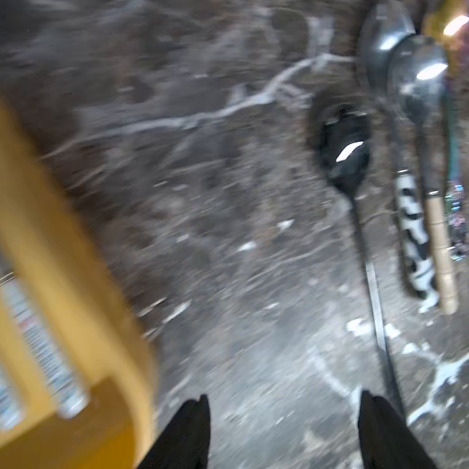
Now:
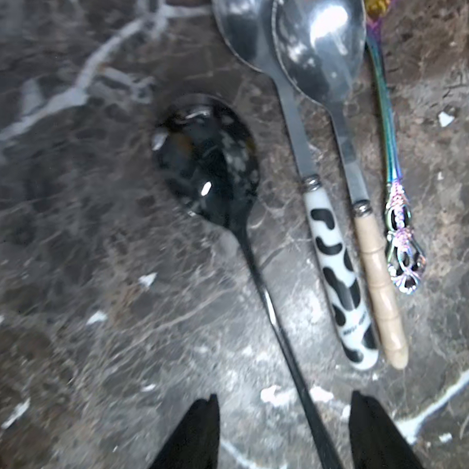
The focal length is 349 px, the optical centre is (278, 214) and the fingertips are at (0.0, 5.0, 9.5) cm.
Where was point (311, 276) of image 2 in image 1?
[392, 238]
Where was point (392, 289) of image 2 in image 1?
[448, 252]
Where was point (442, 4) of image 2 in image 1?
out of view
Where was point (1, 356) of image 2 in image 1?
[178, 265]
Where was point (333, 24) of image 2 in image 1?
[429, 77]
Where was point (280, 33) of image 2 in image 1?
[399, 77]
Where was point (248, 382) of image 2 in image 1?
[340, 313]
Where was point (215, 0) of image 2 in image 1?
[360, 54]
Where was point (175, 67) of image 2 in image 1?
[326, 89]
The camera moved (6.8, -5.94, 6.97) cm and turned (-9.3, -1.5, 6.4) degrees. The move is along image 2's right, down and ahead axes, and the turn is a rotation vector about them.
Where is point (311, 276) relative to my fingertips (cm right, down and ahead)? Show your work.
Match in image 1: (392, 238)
Lens distortion: small
With the camera's turn undone = (392, 238) rotated by (9.3, 1.5, -6.4) degrees = (402, 168)
Shift in y = 168 - 276 = -108 px
Pixels from centre = 168 - 214 = -46 px
Depth = (focal length · move down - pixels from centre · move ahead) / shift = (349 · (-5.94) - (-46) · 6.97) / (-108) = (-2073.06 - (-320.62)) / (-108) = -1752.44 / (-108) = 16.2 cm
Right of the camera ≈ 1.5 cm
Down from the camera ≈ 2.7 cm
Offset = (right, down, depth) - fingertips = (1.5, 2.7, 16.2) - (0.0, 5.0, 9.5) = (1.5, -2.3, 6.7) cm
If I closed now, would that point be between the fingertips? no
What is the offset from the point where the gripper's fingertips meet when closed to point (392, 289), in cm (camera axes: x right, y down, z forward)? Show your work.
Match in image 1: (448, 252)
Lens distortion: small
With the camera's turn undone = (448, 252) rotated by (9.3, 1.5, -6.4) degrees = (459, 175)
Shift in y = 175 - 289 = -114 px
Pixels from centre = 175 - 214 = -39 px
Depth = (focal length · move down - pixels from centre · move ahead) / shift = (349 · (-5.94) - (-39) · 6.97) / (-114) = (-2073.06 - (-271.83)) / (-114) = -1801.23 / (-114) = 15.8 cm
Right of the camera ≈ 5.1 cm
Down from the camera ≈ 3.2 cm
Offset = (right, down, depth) - fingertips = (5.1, 3.2, 15.8) - (0.0, 5.0, 9.5) = (5.1, -1.8, 6.3) cm
If I closed now, would that point be between the fingertips? no
